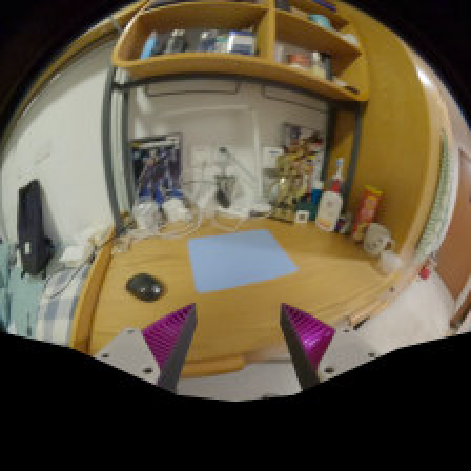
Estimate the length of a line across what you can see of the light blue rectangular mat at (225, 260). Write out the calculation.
Physical span ≈ 26.4 cm
Opposite edges: (192, 266), (284, 251)
Span in pixels = √((284 − 192)² + (266 − 251)²) = 93 px
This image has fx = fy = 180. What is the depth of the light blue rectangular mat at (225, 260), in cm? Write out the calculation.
Depth = focal length × physical span / span in pixels = 180 × 26.4 / 93 = 51.1 cm
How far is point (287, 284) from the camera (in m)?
0.425
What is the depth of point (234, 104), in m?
0.583
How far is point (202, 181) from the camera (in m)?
0.742
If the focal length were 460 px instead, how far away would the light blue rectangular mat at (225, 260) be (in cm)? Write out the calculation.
Depth = focal length × physical span / span in pixels = 460 × 26.4 / 93 = 130.6 cm
